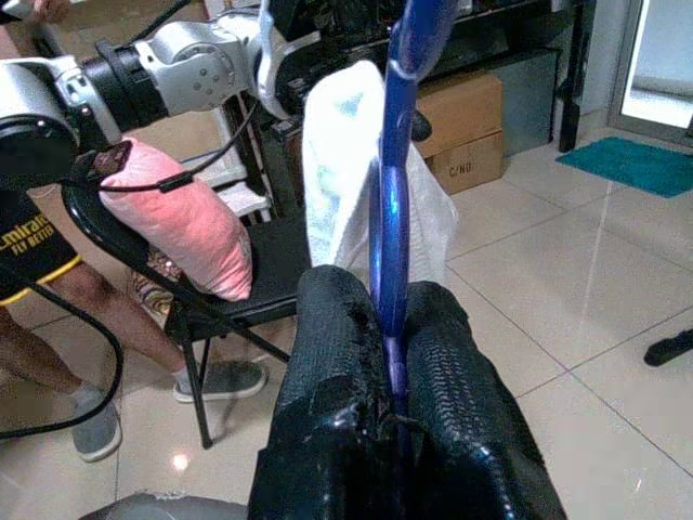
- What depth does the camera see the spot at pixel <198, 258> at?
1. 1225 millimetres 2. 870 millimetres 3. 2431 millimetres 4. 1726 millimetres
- 2
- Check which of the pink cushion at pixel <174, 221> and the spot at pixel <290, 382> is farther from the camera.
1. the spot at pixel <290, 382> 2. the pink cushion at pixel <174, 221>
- 2
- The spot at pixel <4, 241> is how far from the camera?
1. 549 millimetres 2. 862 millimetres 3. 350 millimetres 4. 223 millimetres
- 2
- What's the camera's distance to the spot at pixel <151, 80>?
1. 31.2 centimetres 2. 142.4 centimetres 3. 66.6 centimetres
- 1
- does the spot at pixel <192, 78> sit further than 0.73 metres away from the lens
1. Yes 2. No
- 2
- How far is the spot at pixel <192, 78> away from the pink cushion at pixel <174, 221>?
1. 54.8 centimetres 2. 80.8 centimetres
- 1
